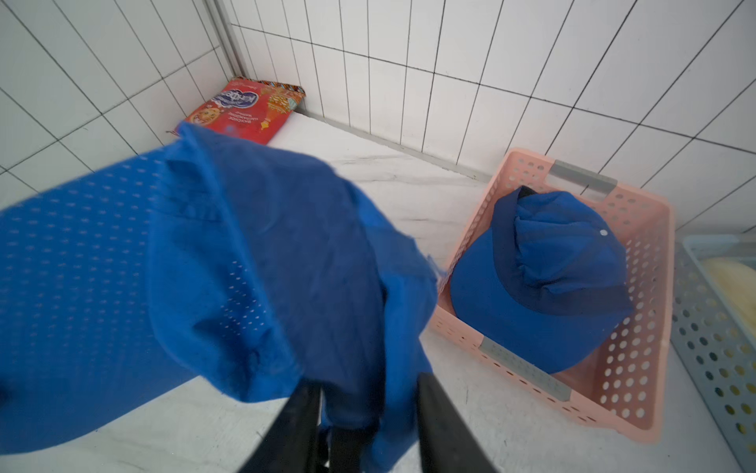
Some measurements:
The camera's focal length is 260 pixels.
Operator: By how much should the gripper move forward to bring its tips level with the pink basket at (651, 320)? Tell me briefly.
Robot: Roughly 15.7 cm.
Operator: How far left or right should I steer the arm to line up with the pink basket at (651, 320)? Tell me briefly.
Robot: Maybe 30.4 cm right.
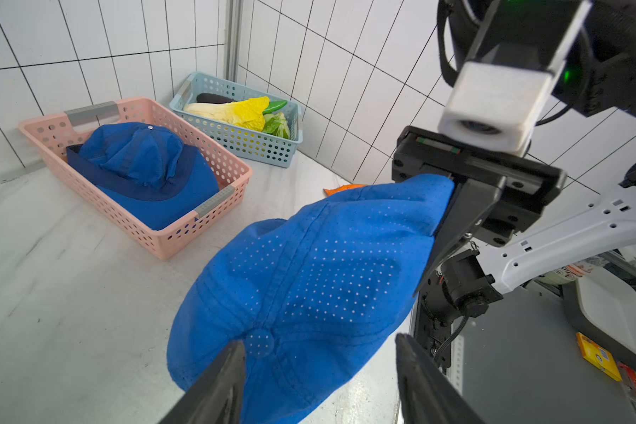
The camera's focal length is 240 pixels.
Operator: By how much should the gripper move forward to bring its tips level with the pink basket at (164, 234)? Tell me briefly.
Robot: Roughly 21.8 cm.
Operator: How far left or right should I steer the arm to line up with the pink basket at (164, 234)? Tell me briefly.
Robot: Maybe 20.0 cm left.
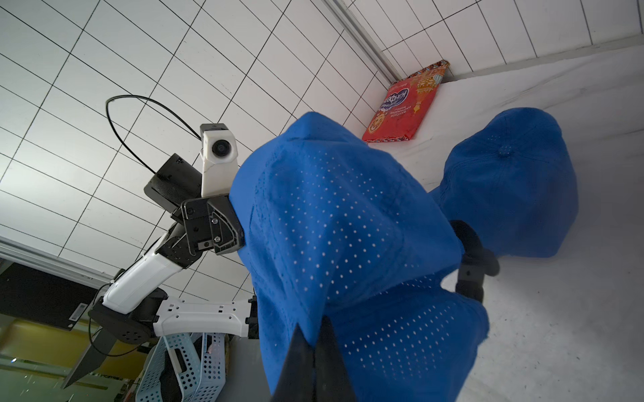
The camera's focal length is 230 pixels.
Operator: By how much should the gripper move forward to bring its tips level with the top button? Tell me briefly.
Robot: Roughly 24.9 cm.
Operator: How far left or right should I steer the arm to line up with the top button? Tell me briefly.
Robot: Maybe 26.6 cm right.
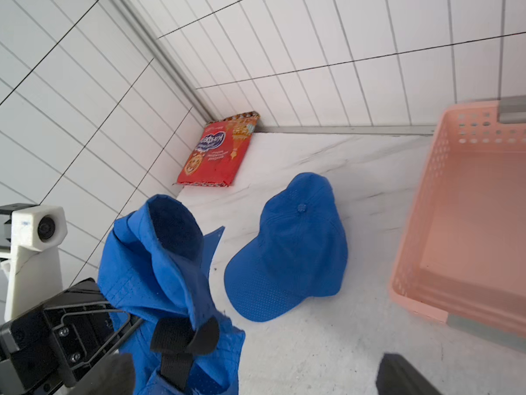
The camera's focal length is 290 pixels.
Operator: By how much should the gripper move forward to bring its tips level with the cap at (164, 266)? Tell me briefly.
Robot: Roughly 9.1 cm.
Operator: How far left or right should I steer the arm to line up with the cap at (164, 266)? Tell me briefly.
Robot: Maybe 6.0 cm left.
